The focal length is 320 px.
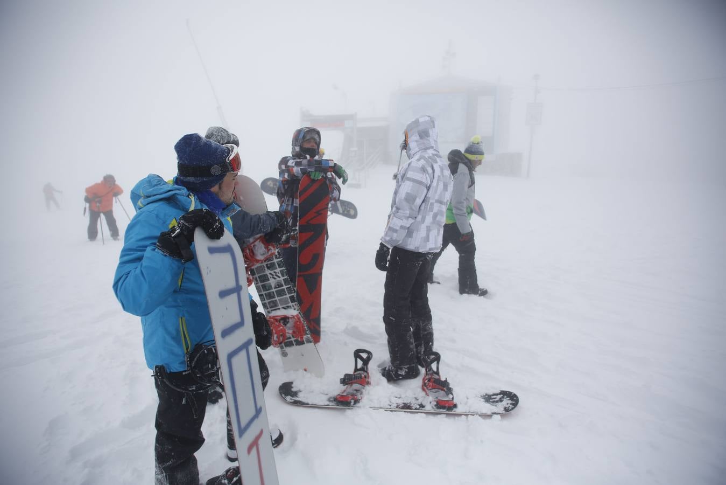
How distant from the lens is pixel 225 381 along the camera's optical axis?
4.17 feet

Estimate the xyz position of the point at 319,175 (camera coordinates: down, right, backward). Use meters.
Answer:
(-0.64, -0.42, -3.10)

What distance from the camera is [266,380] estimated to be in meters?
1.86

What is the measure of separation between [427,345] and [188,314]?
200 cm

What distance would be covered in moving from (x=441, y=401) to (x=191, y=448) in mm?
1625

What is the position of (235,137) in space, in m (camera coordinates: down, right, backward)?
(-0.90, -1.09, -2.76)

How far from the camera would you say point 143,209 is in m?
1.33

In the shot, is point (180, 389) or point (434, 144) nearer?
point (180, 389)

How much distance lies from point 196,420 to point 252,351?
0.44m

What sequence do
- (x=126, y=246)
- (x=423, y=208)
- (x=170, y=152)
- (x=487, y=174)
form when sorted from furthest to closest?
(x=170, y=152)
(x=487, y=174)
(x=423, y=208)
(x=126, y=246)

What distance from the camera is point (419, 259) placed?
2506 millimetres

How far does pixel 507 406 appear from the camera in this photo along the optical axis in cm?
239

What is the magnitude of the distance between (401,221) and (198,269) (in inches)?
55.6

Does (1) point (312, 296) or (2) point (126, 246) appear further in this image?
(1) point (312, 296)

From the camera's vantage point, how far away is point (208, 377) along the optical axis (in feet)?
4.66

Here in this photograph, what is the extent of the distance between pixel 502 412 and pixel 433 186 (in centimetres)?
171

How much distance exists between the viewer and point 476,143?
13.9ft

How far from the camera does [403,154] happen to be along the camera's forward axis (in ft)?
62.6

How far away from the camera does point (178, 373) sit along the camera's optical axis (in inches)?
56.5

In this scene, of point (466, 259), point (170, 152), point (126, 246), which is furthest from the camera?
point (170, 152)

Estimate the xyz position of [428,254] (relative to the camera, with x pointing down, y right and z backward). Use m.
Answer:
(0.10, 0.52, -2.55)

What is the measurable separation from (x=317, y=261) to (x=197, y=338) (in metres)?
1.68

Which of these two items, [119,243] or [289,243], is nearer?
[289,243]
